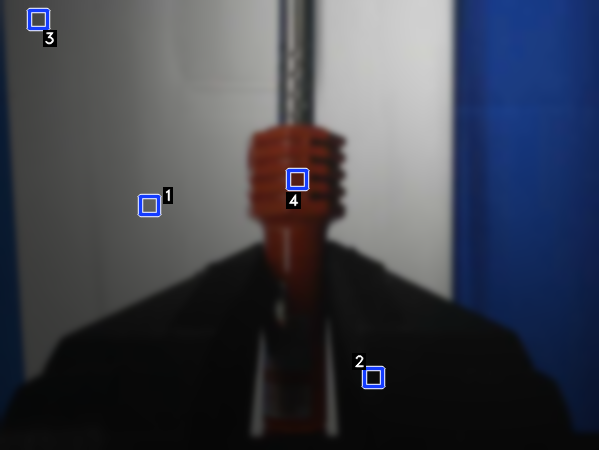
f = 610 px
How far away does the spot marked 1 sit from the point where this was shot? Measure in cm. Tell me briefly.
I'd estimate 30.1 centimetres.
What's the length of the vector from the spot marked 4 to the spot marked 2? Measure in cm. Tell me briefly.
They're about 6.5 centimetres apart.
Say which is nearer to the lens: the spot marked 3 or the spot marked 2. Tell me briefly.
The spot marked 2, I think.
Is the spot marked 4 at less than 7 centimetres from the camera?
nope
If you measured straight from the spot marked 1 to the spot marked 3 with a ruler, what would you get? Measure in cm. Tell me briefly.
I'd say 10.0 centimetres.
